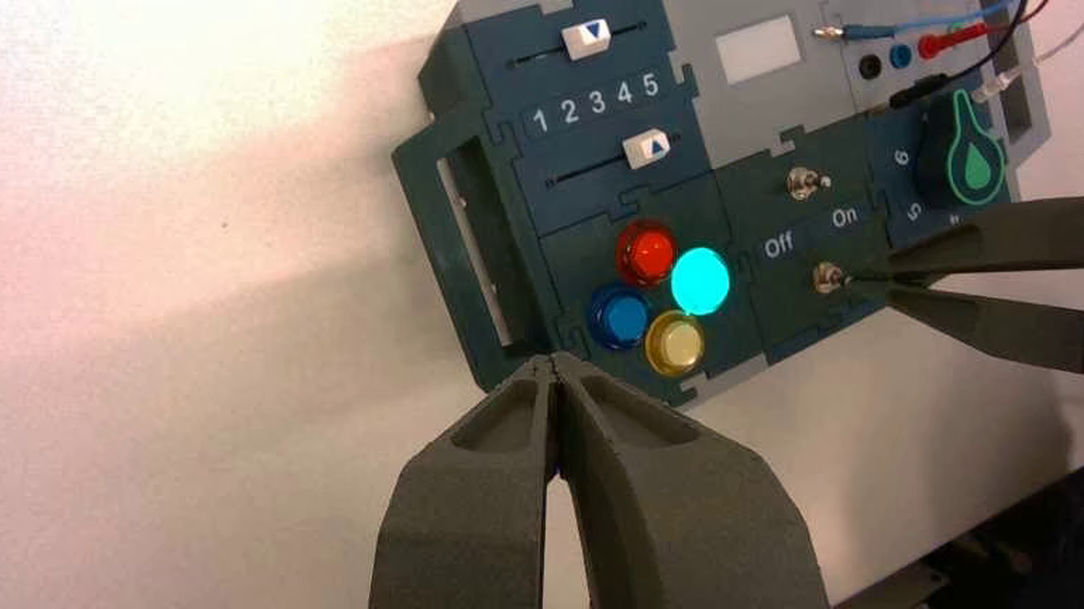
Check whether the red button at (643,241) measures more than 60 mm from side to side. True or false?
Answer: False
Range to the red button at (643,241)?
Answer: 28.7 cm
